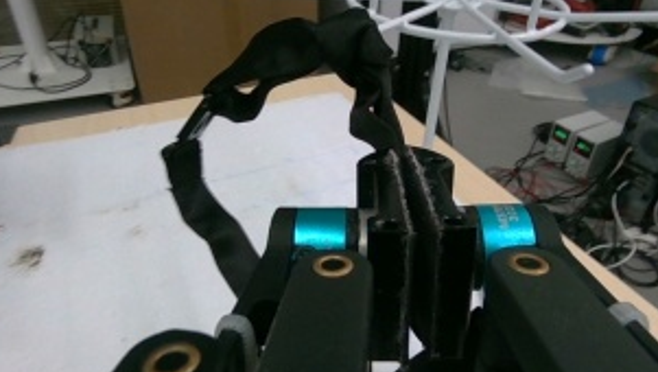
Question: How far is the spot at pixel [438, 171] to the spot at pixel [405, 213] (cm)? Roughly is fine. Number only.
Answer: 2

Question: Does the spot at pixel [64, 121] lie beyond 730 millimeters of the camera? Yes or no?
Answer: No

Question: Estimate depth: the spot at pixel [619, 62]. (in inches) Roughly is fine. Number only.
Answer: 103

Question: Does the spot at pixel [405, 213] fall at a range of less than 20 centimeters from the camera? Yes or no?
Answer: Yes

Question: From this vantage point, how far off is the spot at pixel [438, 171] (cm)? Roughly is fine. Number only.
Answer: 10

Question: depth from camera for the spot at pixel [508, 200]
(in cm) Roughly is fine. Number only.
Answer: 46

